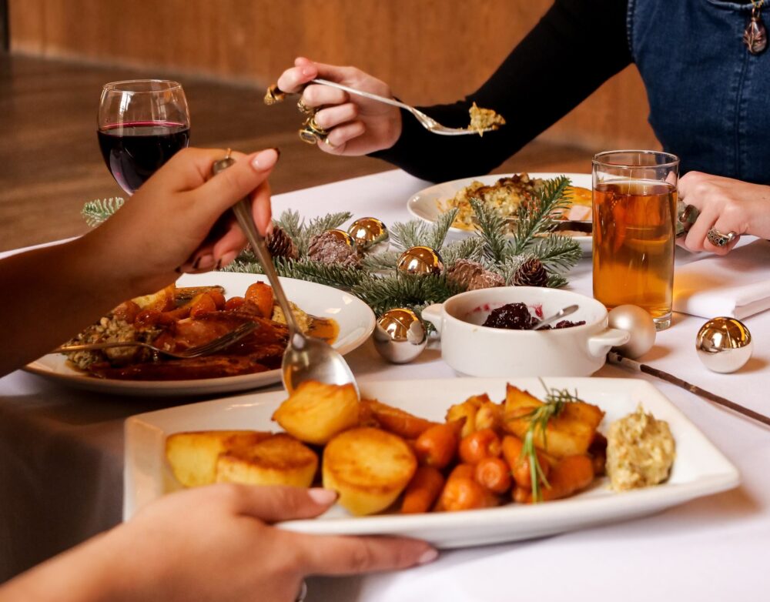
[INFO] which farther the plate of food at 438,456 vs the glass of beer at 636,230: glass of beer
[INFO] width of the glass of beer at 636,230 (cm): 6.1
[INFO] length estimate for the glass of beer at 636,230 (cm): 13.6
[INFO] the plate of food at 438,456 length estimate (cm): 33.9
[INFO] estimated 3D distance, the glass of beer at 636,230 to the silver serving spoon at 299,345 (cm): 31.9
